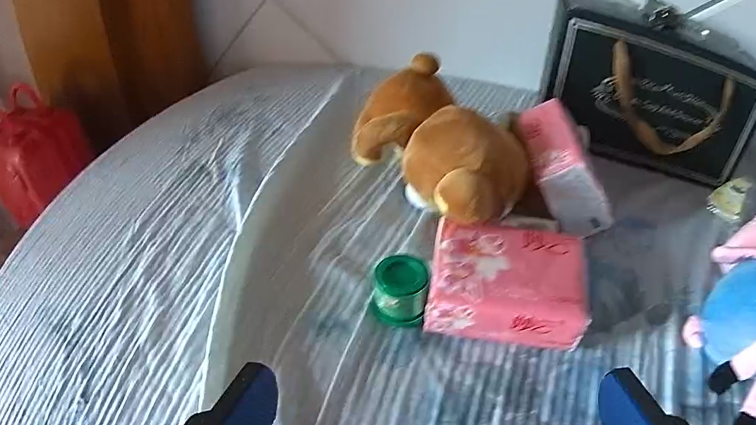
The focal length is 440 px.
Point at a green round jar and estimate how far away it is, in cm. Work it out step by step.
Location: (399, 291)
Edge pixels: (393, 326), (403, 254)
Size in the image = sqrt((403 - 393)^2 + (326 - 254)^2) = 73 px
True size ≈ 5.1 cm
Distance = focal length * true size / size in the image = 440 * 5.1 / 73 = 30.7 cm
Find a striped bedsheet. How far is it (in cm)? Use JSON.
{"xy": [104, 281], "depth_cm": 31.6}
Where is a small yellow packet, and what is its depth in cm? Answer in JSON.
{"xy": [731, 196], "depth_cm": 42.2}
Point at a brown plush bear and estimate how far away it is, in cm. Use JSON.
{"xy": [442, 154], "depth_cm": 31.3}
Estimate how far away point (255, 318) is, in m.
0.307
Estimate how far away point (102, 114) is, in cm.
58.0
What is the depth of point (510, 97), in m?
0.578
